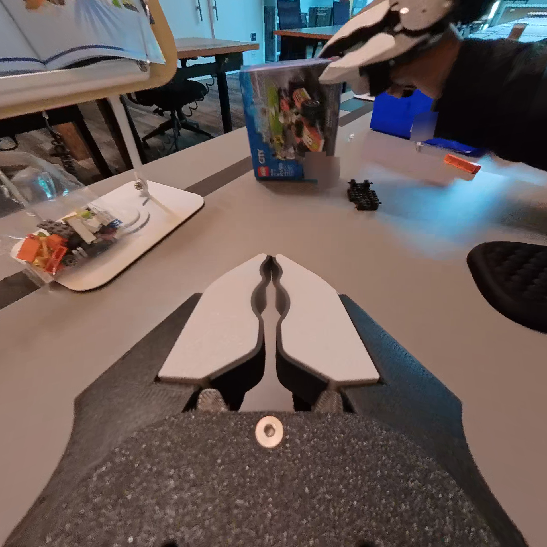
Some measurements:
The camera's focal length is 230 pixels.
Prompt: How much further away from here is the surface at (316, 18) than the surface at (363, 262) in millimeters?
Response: about 4492 millimeters

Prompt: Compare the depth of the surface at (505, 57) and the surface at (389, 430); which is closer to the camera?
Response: the surface at (389, 430)

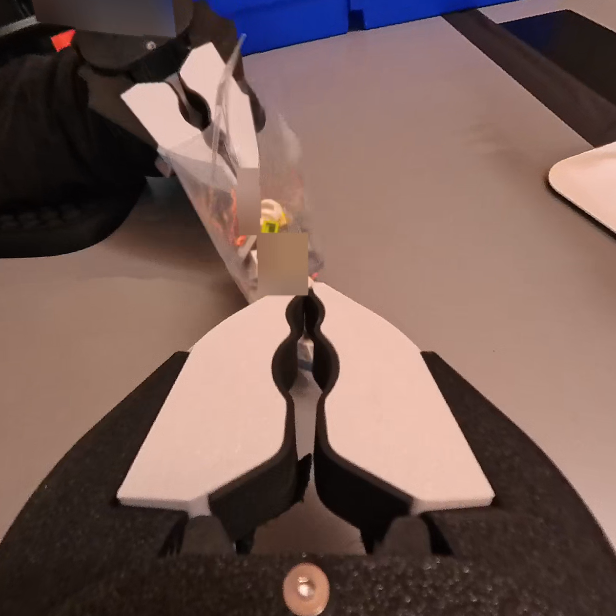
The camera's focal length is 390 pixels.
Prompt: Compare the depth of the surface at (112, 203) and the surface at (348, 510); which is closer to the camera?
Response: the surface at (348, 510)

